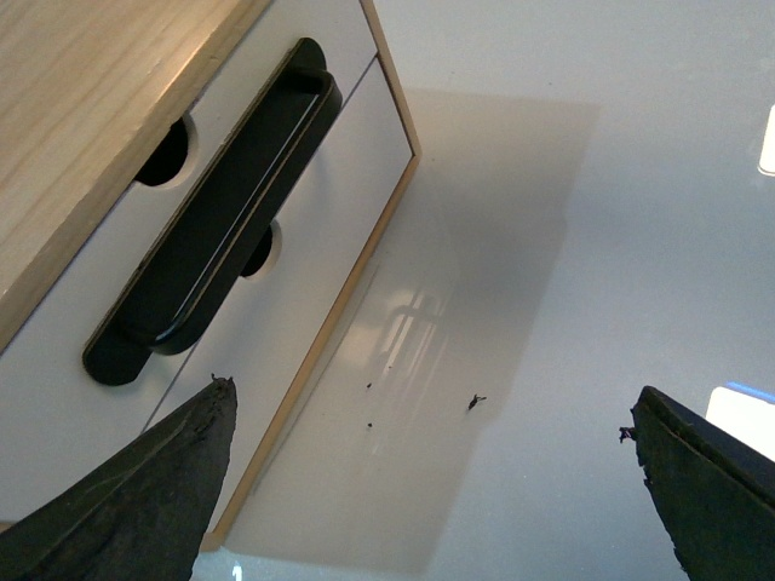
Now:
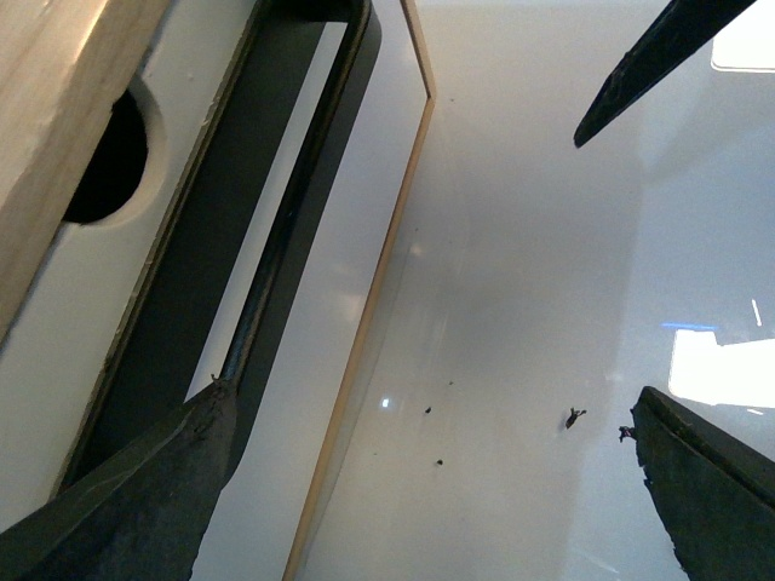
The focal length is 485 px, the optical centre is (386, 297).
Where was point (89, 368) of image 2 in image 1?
[130, 264]
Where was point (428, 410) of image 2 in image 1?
[369, 385]
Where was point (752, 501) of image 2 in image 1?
on the gripper
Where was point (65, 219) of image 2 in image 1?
[135, 179]
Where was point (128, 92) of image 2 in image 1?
[181, 120]
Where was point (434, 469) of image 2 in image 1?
[364, 429]
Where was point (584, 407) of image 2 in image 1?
[485, 395]
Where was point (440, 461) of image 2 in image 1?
[370, 424]
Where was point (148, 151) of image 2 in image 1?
[187, 154]
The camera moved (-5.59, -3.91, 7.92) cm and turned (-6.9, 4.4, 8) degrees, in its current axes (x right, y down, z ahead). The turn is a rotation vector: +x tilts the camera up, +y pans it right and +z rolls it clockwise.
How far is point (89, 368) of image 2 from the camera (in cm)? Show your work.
In image 1: (130, 264)
Lens distortion: small
Corrected for the turn = (130, 264) rotated by (6.9, -4.4, -8) degrees = (71, 243)
Disparity in y = 243 - 368 = -125 px
Pixels from centre = 243 - 297 = -54 px
Depth = (focal length * move down - pixels from centre * move ahead) / disparity = (485 * (-3.91) - (-54) * 7.92) / (-125) = (-1896.35 - (-427.68)) / (-125) = -1468.67 / (-125) = 11.7 cm
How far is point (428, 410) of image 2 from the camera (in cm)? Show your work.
In image 1: (369, 385)
Lens distortion: small
Corrected for the turn = (369, 385) rotated by (6.9, -4.4, -8) degrees = (340, 330)
Disparity in x = 340 - 428 = -88 px
Pixels from centre = 340 - 386 = -46 px
Depth = (focal length * move right - pixels from centre * move ahead) / disparity = (485 * (-5.59) - (-46) * 7.92) / (-88) = (-2711.15 - (-364.32)) / (-88) = -2346.83 / (-88) = 26.7 cm
